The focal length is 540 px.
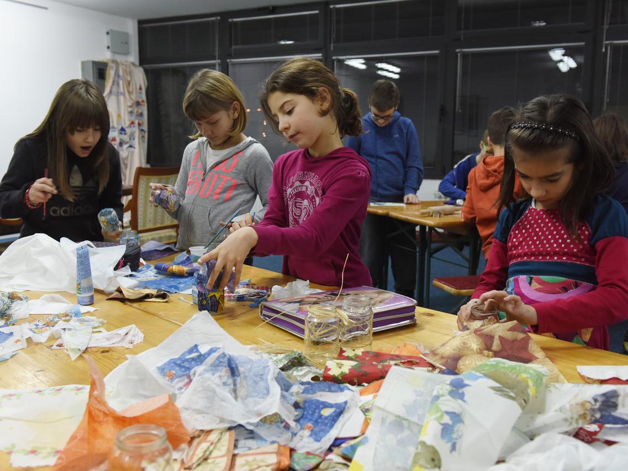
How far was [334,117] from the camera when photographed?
1703mm

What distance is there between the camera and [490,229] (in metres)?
3.06

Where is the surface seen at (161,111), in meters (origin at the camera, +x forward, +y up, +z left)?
(7.63, 1.77, 2.17)

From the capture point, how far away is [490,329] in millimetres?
1111

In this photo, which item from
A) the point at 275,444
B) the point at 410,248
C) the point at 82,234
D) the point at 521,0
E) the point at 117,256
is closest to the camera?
the point at 275,444

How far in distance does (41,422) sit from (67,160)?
155 cm

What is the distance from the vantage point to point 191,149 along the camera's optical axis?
2.44m

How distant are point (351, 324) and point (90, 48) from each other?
7.03 meters

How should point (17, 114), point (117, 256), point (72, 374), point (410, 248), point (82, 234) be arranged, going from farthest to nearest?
point (17, 114)
point (410, 248)
point (82, 234)
point (117, 256)
point (72, 374)

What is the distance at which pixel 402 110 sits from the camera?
6111 mm

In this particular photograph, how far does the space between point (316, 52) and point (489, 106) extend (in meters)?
2.15

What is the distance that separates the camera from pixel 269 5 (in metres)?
6.50

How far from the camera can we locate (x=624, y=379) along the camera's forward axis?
99cm

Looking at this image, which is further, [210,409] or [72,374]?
[72,374]

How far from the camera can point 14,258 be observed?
1776 mm

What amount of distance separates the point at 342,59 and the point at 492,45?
171 centimetres

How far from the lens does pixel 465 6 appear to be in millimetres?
5604

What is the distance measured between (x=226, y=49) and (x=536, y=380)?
22.6 feet

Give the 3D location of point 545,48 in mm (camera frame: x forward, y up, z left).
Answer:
(5309, 1844, -2279)

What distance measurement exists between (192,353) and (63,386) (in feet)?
0.82

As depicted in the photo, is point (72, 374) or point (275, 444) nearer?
point (275, 444)

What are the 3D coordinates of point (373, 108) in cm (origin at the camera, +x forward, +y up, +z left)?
(384, 91, -43)

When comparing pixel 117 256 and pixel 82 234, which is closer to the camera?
pixel 117 256
